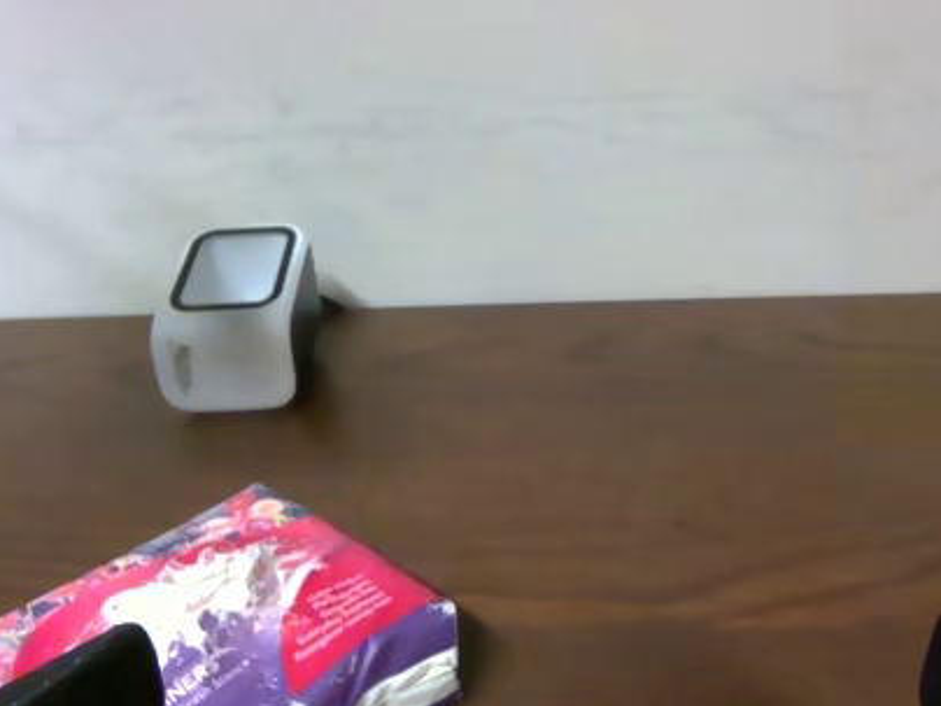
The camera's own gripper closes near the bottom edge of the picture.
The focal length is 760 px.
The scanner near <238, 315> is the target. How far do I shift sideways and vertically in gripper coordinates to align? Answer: Left by 18.1cm; down by 6.4cm
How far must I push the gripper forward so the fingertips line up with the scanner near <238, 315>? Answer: 37.1cm
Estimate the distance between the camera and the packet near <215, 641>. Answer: 23.2cm
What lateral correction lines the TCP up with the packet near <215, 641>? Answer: Left by 9.8cm
